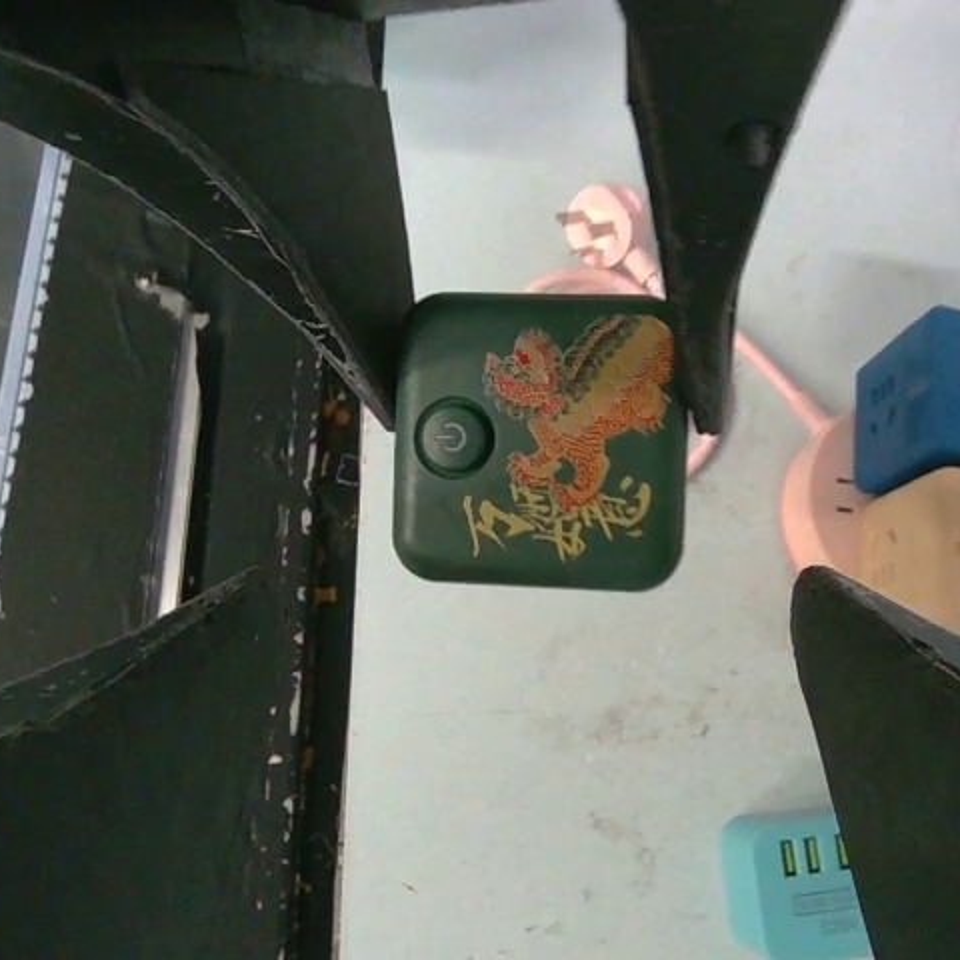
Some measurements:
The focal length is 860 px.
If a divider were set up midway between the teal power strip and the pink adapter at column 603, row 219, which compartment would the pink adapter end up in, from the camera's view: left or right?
Left
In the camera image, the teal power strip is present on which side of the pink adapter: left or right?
Right
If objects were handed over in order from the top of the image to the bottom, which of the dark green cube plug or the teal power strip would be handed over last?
The teal power strip
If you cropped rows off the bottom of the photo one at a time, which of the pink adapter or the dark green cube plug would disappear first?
The dark green cube plug
